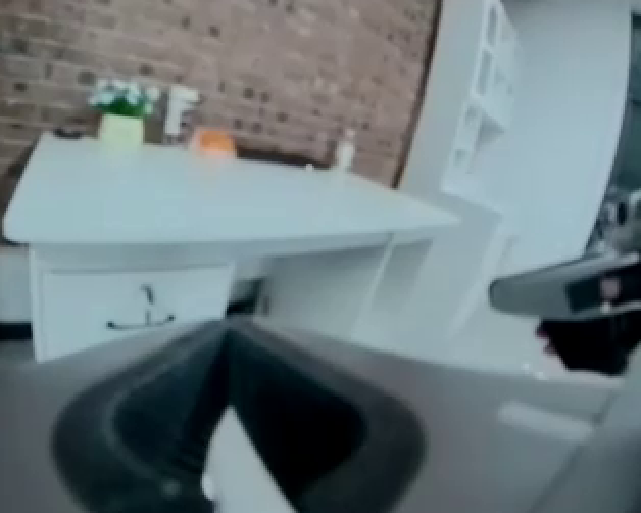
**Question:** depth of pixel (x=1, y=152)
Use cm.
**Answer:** About 48.4 centimetres

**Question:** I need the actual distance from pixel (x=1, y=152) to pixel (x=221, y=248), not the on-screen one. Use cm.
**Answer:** About 69.1 centimetres

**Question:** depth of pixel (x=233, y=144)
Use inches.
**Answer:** About 38.9 inches

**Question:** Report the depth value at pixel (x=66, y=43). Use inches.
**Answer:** About 18.4 inches

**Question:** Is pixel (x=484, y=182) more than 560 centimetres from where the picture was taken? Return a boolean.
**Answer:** False

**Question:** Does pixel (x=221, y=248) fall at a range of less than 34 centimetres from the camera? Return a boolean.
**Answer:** False

